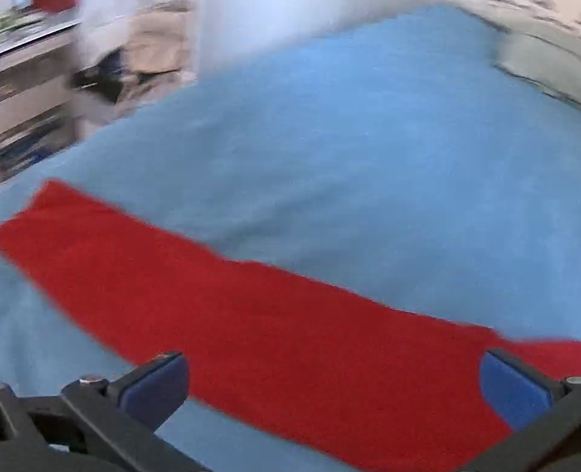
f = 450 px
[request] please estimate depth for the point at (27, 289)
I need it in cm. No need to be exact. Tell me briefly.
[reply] The point at (27, 289) sits about 29 centimeters away.
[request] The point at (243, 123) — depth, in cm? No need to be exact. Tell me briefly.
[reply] Its depth is about 48 centimeters.
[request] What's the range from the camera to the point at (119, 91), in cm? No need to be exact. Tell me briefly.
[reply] That's 84 centimeters.
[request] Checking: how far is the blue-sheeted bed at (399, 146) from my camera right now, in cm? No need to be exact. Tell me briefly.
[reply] I'd estimate 52 centimeters.
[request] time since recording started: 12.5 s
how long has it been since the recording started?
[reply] 12.5 s
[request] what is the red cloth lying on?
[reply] it's lying on what looks like a bed with a blue cover.
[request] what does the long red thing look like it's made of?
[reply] some kind of fabric
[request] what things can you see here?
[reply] there's a long red cloth, a big blue cover, a pale pillow-like thing in the top right, some blurry shelves on the left and the two gripper fingers.
